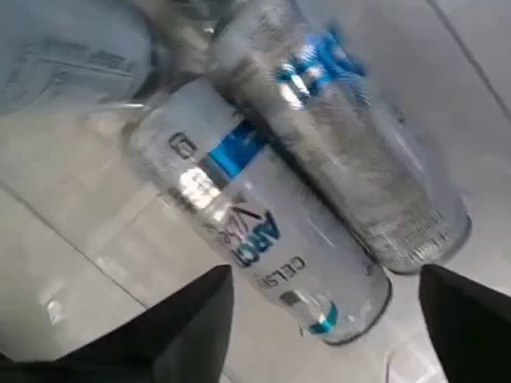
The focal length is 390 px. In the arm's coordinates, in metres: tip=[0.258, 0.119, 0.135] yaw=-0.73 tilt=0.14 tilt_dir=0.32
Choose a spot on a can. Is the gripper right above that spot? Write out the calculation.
Can: pixel (256, 213)
Going straight down, the gripper lands at: (305, 210)
Error right in the picture ≈ -0.023 m
Error up in the picture ≈ 0.001 m
Picture right, in the arm's axes = (cos(yaw), sin(yaw)) = (cos(-0.73), sin(-0.73)) = (0.745, -0.667)
Picture up, in the arm's axes = (-sin(yaw), cos(yaw)) = (0.667, 0.745)
Move = error right · picture right + error up · picture up = -0.023 · (0.745, -0.667) + 0.001 · (0.667, 0.745) = (-0.016, 0.016) m
Target = tip + move = (0.258, 0.119) + (-0.016, 0.016) = (0.242, 0.135) m
Length of the move = √((-0.016)² + 0.016²) = 0.023 m
Lined up (within 0.02 m)? 0.023 ≥ 0.02, so no
